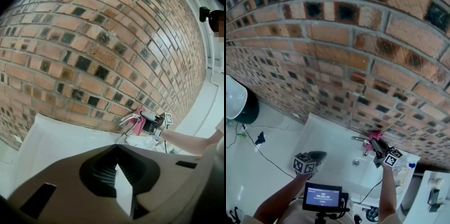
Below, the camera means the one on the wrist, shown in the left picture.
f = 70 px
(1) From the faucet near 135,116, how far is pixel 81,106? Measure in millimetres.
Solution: 253 mm.
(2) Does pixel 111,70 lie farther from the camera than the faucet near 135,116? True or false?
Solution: False.
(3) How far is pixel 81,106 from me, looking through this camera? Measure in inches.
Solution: 11.5 in.
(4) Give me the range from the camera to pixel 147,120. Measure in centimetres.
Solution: 32.4 cm.
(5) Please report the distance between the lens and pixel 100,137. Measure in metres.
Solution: 0.391 m.
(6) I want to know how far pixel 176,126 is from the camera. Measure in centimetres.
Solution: 95.8 cm.
